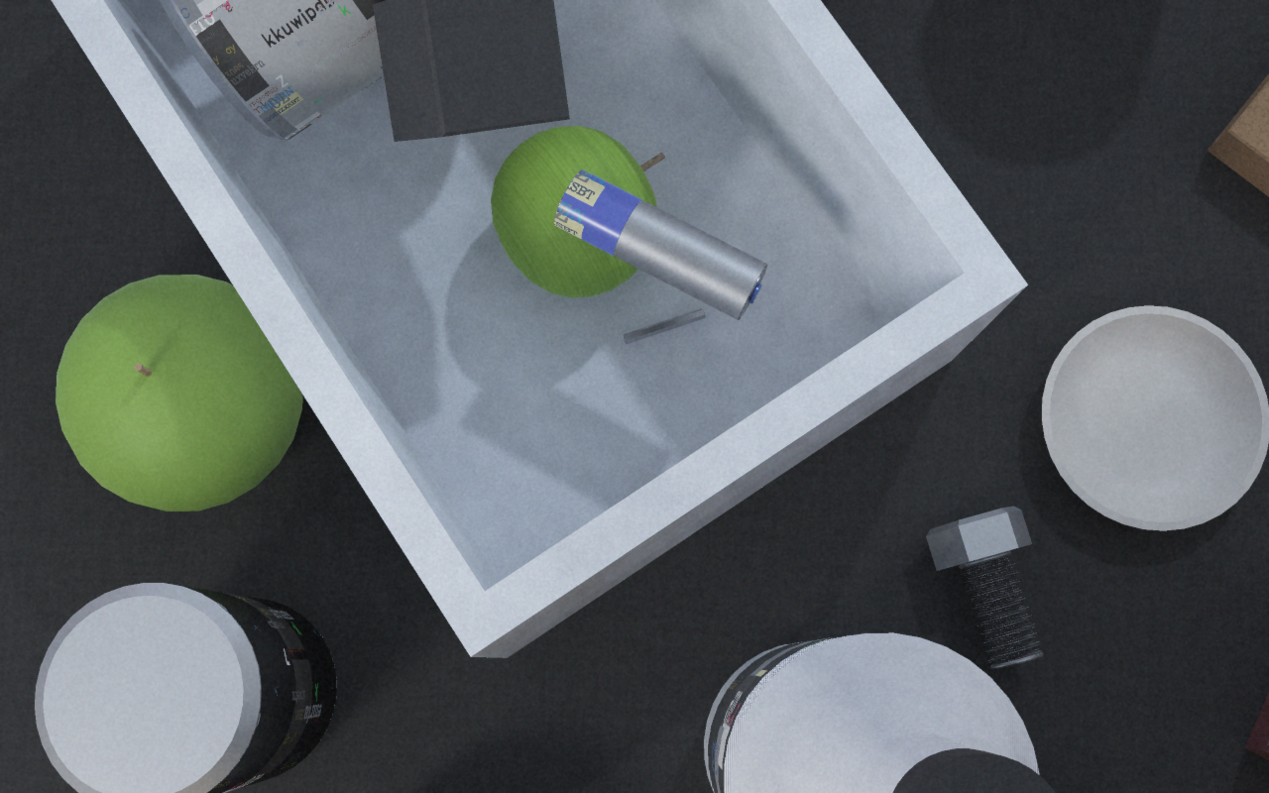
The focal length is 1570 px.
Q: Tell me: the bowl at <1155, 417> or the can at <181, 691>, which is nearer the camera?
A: It's the can.
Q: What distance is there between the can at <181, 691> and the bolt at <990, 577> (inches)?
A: roughly 10.9 inches
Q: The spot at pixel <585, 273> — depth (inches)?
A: 21.5 inches.
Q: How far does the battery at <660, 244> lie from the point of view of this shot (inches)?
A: 20.1 inches, roughly.
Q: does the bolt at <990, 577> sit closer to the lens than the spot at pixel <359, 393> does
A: no
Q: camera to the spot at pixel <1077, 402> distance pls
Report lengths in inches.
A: Depth: 23.0 inches.
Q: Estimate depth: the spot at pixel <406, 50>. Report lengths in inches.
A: Close to 19.2 inches.
